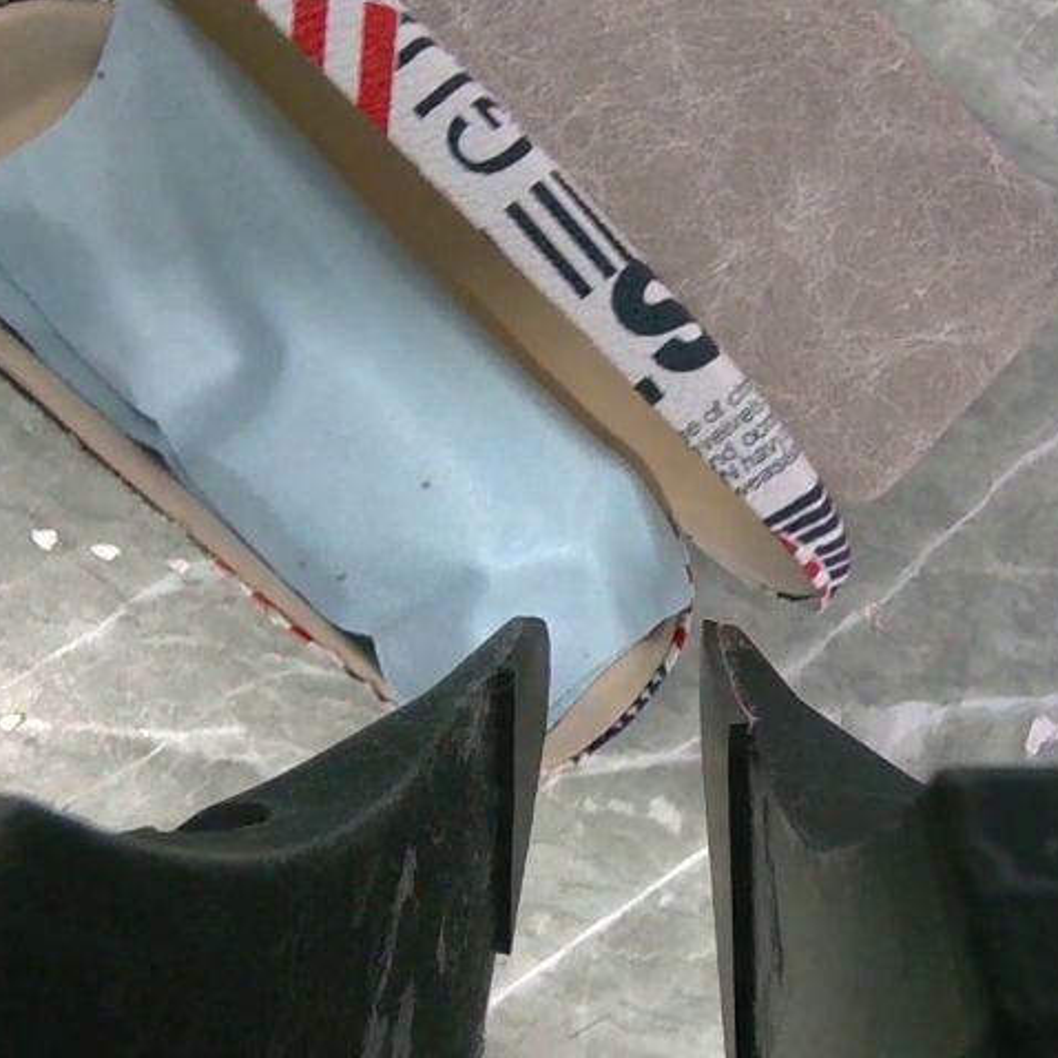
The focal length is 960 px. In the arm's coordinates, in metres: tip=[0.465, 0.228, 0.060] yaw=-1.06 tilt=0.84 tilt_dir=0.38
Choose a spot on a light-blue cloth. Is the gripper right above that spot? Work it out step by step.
Light-blue cloth: at (167, 244)
Where the gripper would land: (610, 615)
Error right in the image ~ -0.077 m
Error up in the image ~ 0.066 m
Image right, in the arm's axes = (cos(yaw), sin(yaw)) = (cos(-1.06), sin(-1.06)) = (0.489, -0.872)
Image up, in the arm's axes = (-sin(yaw), cos(yaw)) = (0.872, 0.489)
Move = error right * image right + error up * image up = -0.077 * (0.489, -0.872) + 0.066 * (0.872, 0.489) = (0.020, 0.099) m
Target = tip + move = (0.465, 0.228) + (0.020, 0.099) = (0.485, 0.327) m
Distance to move = sqrt(0.020**2 + 0.099**2) = 0.101 m
Lined up (within 0.02 m)? 0.101 >= 0.02, so no
